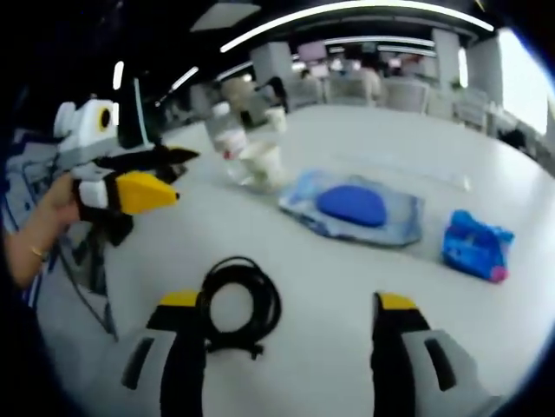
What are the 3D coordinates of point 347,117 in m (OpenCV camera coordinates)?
(0.248, -0.379, 0.644)

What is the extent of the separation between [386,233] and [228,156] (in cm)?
30.7

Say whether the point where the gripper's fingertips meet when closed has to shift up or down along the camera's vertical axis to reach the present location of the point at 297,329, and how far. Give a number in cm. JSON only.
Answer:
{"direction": "down", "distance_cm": 6.1}

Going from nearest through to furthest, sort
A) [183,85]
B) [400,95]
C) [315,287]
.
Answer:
[315,287]
[400,95]
[183,85]

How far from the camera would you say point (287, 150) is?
0.48 meters

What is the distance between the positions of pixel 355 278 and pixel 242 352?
0.14 m

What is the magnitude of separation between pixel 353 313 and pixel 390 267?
0.230ft

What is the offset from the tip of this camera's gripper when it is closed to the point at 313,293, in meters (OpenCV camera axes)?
(0.019, 0.031, 0.055)

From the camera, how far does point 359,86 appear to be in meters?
1.63

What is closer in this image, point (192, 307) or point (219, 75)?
point (192, 307)

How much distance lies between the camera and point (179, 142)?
5.067 ft

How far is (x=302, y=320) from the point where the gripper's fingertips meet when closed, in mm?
64

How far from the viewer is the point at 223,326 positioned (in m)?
0.17

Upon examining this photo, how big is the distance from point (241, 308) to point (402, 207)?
0.25 meters

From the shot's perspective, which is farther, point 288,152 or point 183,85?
point 183,85

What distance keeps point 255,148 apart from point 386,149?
30.9 cm

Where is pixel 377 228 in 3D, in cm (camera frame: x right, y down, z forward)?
(11.9, 2.2, 21.8)

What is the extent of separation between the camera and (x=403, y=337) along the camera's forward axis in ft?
0.18

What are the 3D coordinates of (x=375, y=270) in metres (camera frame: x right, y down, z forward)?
(0.102, 0.066, 0.183)

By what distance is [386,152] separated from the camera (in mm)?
376

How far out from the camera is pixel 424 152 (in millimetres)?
349

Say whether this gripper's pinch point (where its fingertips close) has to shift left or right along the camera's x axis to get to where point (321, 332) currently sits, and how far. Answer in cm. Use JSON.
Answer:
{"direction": "right", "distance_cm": 2.3}

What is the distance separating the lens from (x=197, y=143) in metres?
1.70

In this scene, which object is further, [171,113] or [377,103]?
[171,113]

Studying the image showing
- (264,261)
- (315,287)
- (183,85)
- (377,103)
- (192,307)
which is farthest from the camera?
(183,85)

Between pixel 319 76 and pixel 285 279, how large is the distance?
134.70 inches

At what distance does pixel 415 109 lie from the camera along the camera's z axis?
1.09 metres
